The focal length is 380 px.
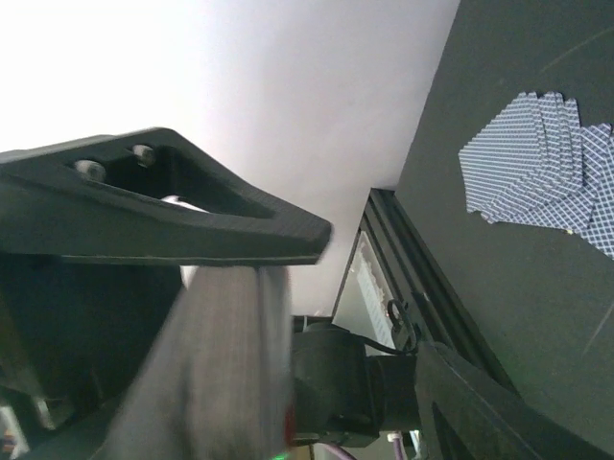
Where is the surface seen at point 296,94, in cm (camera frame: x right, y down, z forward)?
(-0.8, -17.7, 48.4)

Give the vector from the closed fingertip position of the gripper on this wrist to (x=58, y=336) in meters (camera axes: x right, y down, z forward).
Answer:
(-0.070, -0.004, 0.006)

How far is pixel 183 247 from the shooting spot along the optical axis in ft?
0.283

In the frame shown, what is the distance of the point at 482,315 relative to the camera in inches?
11.82

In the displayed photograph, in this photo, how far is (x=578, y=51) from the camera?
233mm

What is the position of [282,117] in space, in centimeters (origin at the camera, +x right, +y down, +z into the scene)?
(-2.7, -15.2, 50.0)

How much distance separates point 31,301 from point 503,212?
0.953 ft

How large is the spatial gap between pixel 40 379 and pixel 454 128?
0.368 metres

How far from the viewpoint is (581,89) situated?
22.7 centimetres

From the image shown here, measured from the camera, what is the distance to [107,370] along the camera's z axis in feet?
0.355

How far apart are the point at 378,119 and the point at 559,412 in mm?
393

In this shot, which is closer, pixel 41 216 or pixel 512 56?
pixel 41 216

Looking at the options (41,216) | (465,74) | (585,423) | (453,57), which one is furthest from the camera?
(453,57)

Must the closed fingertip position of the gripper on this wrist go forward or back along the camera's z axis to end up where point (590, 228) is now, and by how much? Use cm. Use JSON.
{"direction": "forward", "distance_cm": 11.6}

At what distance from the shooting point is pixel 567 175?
0.227 m

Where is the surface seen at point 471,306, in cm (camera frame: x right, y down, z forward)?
(14.2, 6.3, 31.5)

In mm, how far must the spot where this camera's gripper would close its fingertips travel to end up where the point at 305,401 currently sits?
205

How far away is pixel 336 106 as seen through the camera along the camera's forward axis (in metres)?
0.497

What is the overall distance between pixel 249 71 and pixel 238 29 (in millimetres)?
48

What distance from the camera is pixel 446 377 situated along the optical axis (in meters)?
0.074

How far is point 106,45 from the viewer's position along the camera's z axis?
432mm

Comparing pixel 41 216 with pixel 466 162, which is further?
pixel 466 162

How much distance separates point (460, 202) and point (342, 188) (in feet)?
0.805

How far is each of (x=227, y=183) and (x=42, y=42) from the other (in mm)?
459

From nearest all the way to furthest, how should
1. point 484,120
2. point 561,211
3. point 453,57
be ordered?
point 561,211
point 484,120
point 453,57

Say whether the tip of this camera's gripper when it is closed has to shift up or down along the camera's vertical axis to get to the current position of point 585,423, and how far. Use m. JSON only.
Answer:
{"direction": "down", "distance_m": 0.074}
